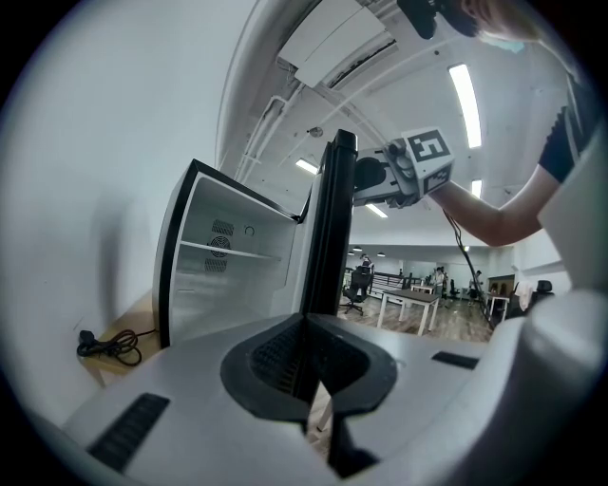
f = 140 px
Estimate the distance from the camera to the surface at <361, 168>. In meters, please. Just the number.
0.233
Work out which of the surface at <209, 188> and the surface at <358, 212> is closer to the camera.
surface at <209, 188>
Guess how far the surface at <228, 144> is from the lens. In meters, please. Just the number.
2.230
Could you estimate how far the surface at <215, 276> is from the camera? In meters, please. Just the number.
0.491
